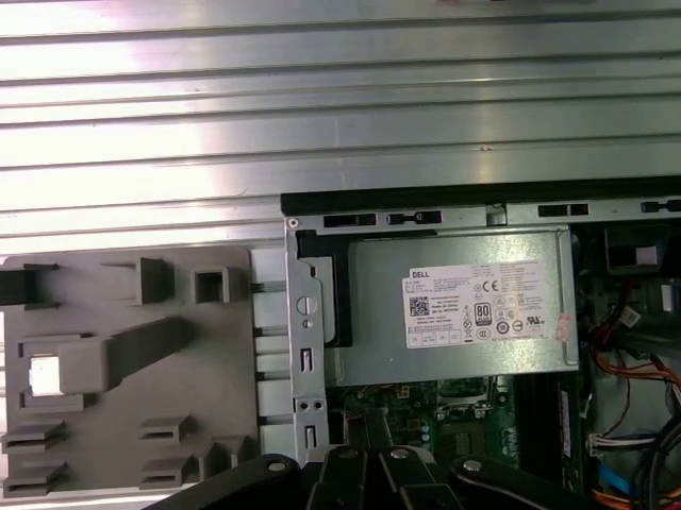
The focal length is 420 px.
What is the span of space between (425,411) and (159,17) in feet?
1.418

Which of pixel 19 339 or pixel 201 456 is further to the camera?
pixel 19 339

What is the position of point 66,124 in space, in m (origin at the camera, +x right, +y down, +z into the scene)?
(-0.251, -0.127, 0.385)

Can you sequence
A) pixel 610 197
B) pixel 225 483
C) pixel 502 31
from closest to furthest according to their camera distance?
pixel 225 483 < pixel 610 197 < pixel 502 31

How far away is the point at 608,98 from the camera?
39.3 cm

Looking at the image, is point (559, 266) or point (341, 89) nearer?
point (559, 266)

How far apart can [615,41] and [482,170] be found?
17.9 cm

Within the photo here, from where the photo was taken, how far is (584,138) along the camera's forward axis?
1.282ft

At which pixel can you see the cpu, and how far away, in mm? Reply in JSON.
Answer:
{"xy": [46, 374], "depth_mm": 356}

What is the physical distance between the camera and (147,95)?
387 mm

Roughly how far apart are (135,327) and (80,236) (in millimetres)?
147

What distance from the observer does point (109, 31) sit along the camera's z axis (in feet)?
1.274

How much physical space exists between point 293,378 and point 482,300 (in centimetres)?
10.8

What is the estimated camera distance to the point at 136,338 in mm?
284

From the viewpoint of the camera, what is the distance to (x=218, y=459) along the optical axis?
352 mm

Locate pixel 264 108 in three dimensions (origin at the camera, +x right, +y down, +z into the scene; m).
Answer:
(-0.069, -0.142, 0.388)

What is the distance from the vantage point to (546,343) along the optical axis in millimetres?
226

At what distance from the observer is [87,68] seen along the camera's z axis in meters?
0.387
